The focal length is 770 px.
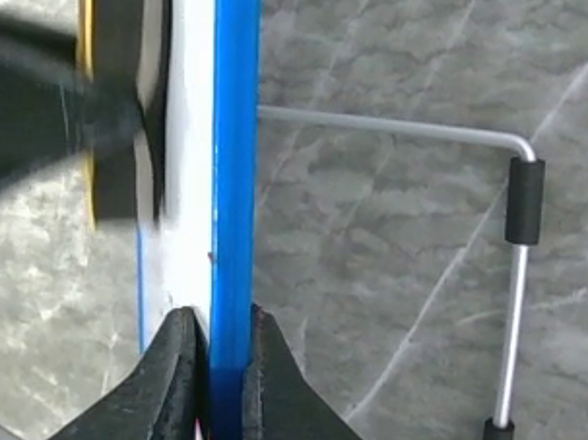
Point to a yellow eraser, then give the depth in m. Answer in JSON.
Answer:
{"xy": [113, 64], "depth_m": 0.175}

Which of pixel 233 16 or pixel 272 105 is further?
pixel 272 105

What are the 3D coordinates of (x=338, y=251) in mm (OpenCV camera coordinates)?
(17, 12, 291)

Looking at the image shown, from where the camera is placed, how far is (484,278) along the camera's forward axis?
0.857 ft

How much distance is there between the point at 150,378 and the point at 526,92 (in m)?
0.174

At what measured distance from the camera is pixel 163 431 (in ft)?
0.289

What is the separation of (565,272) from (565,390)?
0.041 m

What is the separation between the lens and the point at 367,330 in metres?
0.292

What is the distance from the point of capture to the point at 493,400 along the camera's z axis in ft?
0.884

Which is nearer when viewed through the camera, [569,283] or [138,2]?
[138,2]

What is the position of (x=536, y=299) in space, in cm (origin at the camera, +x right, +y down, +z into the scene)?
(7.9, 2.6, 25.2)

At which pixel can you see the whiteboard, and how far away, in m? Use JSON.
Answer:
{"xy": [239, 8], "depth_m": 0.100}

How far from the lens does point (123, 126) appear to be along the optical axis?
186 millimetres

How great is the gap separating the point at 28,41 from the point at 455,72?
137 millimetres

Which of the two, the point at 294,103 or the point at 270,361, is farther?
the point at 294,103

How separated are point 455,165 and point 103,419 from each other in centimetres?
18.9

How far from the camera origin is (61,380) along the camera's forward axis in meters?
0.413

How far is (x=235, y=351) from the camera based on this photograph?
0.373 feet

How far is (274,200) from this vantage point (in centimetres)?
30.2
